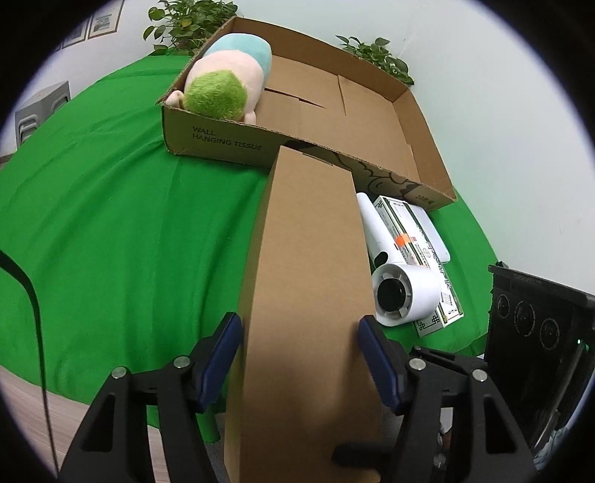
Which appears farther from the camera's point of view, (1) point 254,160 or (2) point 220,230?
(1) point 254,160

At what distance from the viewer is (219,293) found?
0.168m

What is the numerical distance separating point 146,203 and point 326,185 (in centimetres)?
17.1

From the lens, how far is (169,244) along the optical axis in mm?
170

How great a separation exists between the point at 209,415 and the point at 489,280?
1.959 ft

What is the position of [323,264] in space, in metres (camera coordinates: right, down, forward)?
(0.015, 0.004, 0.144)

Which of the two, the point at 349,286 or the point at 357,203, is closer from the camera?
the point at 349,286

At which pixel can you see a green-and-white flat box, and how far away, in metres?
(420, 256), 0.245 metres

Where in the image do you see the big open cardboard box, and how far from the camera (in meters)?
(408,111), 0.441 meters

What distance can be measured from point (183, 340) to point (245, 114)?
0.759 ft

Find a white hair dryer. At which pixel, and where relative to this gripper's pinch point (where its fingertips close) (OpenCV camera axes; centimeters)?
(394, 286), offset (8.9, -0.7, 7.1)

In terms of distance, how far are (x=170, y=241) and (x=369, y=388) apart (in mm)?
183

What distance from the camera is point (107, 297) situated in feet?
0.415

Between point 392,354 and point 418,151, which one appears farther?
point 418,151

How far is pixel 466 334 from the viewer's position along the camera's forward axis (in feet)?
0.888

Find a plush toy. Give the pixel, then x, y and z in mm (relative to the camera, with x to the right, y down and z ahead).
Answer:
(223,88), at (-70, -155, 159)

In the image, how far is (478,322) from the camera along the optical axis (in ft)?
0.980

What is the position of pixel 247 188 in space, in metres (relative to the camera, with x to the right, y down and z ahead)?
(-0.057, -0.076, 0.241)

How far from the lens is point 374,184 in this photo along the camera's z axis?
311mm

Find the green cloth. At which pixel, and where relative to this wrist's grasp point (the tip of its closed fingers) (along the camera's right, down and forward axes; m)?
(111, 208), offset (-0.181, -0.082, 0.030)

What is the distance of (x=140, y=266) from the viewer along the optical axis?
0.150 metres

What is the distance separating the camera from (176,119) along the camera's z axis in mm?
177

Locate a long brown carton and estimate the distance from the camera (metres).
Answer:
(308, 282), 0.133 metres
